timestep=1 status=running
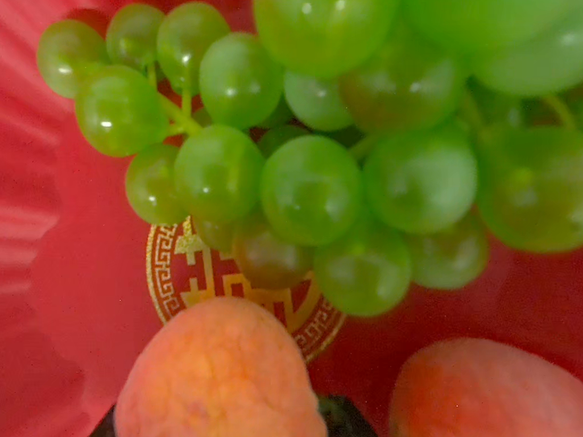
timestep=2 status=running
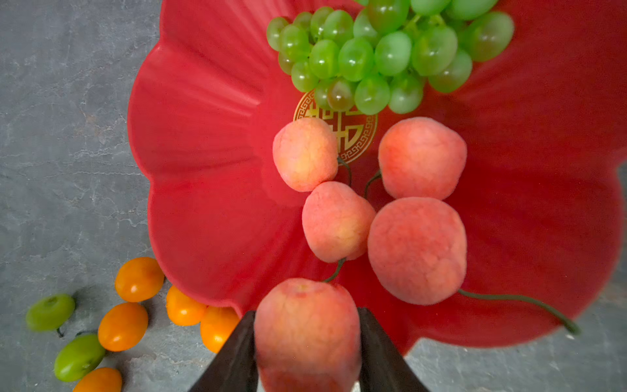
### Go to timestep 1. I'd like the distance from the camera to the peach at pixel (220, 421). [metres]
around 0.064 metres

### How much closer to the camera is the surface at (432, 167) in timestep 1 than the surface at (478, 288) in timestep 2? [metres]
0.026 metres

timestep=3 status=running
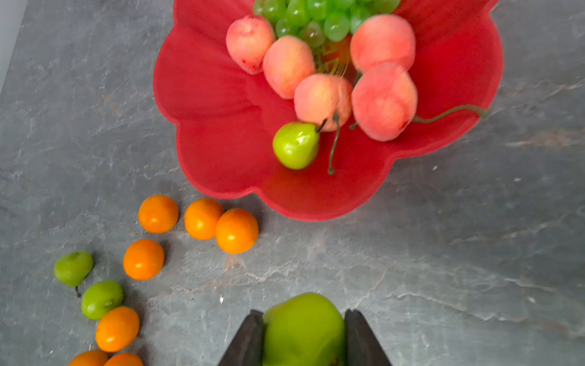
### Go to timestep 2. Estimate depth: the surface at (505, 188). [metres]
around 0.102 metres

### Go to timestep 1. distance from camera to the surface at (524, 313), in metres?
around 0.107 metres

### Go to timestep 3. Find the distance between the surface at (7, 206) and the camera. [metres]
around 0.370 metres

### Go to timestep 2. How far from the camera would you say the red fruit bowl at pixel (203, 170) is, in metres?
around 0.154 metres

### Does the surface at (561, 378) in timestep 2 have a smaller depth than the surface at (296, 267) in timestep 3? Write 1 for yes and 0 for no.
1

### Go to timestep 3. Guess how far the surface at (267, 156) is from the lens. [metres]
around 0.205 metres

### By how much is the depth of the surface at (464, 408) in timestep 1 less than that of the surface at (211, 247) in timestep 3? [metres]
0.160 metres

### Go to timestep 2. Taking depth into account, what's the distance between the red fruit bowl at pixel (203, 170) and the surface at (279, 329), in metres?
around 0.118 metres

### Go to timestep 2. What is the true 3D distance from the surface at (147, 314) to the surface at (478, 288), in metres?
around 0.236 metres

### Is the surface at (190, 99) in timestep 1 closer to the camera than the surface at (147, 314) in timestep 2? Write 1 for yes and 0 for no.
1

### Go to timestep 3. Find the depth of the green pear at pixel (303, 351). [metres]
around 0.078 metres

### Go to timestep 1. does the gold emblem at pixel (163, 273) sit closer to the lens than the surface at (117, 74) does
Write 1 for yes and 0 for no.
0

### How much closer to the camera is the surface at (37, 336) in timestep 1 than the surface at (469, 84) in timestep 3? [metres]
0.027 metres

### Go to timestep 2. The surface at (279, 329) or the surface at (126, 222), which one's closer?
the surface at (279, 329)

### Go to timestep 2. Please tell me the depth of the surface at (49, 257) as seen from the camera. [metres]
around 0.239 metres

